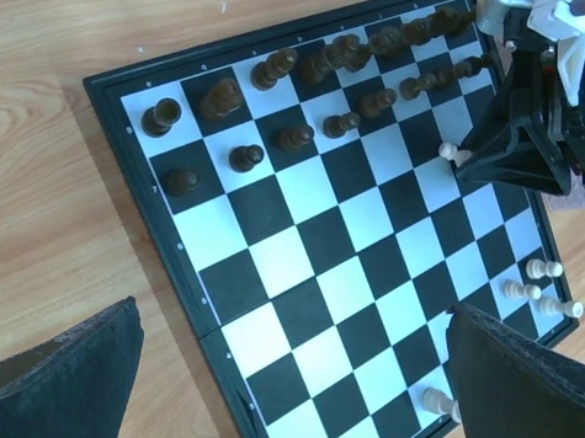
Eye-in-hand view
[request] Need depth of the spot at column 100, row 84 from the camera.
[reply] 295 millimetres
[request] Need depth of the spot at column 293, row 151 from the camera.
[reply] 347 millimetres
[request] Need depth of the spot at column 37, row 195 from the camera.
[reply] 296 millimetres
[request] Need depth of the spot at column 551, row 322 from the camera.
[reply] 453 millimetres
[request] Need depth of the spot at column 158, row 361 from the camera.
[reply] 320 millimetres
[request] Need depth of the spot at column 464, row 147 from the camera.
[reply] 401 millimetres
